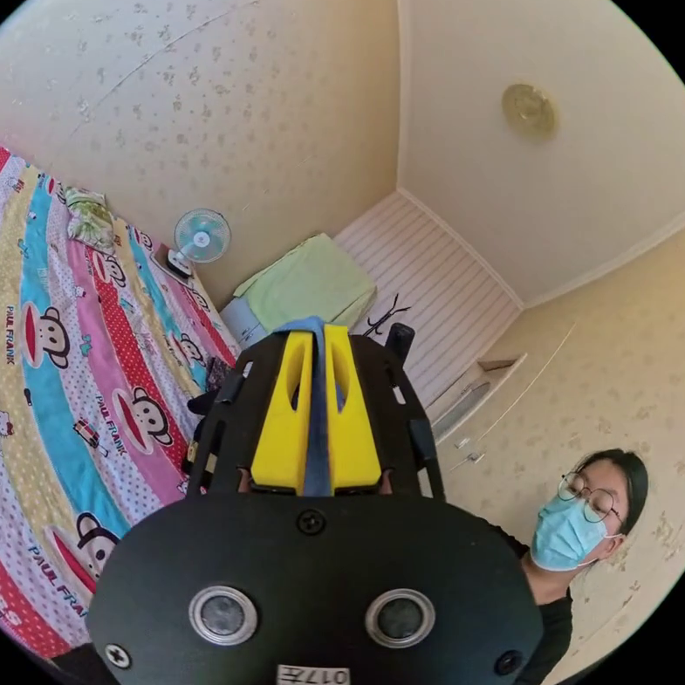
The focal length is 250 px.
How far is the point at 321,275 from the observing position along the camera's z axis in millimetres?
2210

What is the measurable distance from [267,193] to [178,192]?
0.65 metres

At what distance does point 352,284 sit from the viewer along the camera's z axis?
7.243 feet

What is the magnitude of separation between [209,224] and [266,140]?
2.132ft

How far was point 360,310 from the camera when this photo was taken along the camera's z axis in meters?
2.24

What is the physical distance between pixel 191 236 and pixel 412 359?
2.14m

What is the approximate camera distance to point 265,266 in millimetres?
2206

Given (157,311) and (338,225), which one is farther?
(338,225)

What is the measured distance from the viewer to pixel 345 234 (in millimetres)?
2568

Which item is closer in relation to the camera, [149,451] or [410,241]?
[149,451]

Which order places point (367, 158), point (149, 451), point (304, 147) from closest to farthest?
point (149, 451) → point (304, 147) → point (367, 158)

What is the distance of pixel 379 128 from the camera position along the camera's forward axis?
1.58 m

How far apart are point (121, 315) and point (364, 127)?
6.703ft

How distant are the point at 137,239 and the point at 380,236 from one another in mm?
2264

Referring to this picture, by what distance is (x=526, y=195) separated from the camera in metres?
1.33

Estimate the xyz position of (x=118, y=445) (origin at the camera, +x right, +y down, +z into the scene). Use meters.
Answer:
(-0.494, 0.239, 0.378)

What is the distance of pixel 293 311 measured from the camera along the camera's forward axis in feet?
6.99

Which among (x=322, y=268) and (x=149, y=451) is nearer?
(x=149, y=451)

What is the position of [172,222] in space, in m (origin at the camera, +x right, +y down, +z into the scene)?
(-1.033, -0.728, 1.171)

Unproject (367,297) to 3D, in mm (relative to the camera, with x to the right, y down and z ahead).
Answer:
(233, -408, 2208)

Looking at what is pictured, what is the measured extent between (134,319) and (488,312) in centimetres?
280.7

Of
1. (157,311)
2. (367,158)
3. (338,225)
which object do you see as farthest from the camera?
(338,225)

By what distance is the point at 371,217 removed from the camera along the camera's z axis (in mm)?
2552
